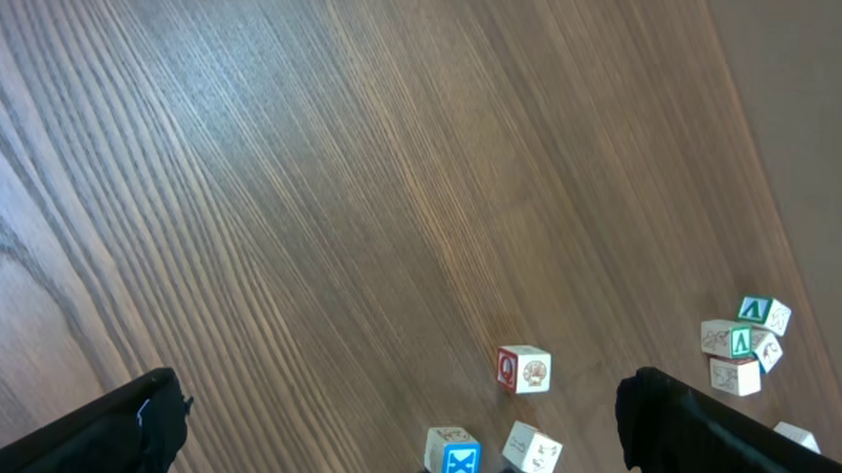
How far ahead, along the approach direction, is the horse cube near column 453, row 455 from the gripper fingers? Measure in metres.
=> Roughly 0.153 m
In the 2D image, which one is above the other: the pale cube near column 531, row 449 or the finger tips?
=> The finger tips
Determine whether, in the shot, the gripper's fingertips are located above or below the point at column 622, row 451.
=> Above
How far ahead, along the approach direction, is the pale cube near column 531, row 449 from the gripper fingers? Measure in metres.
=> Roughly 0.172 m
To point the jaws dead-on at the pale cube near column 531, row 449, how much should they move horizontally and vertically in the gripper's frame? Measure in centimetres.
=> 9.6 cm to the right, then 23.5 cm down
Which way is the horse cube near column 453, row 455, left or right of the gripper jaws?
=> Right
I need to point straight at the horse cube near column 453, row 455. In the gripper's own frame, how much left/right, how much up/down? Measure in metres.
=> 0.033 m to the right, then 0.217 m down
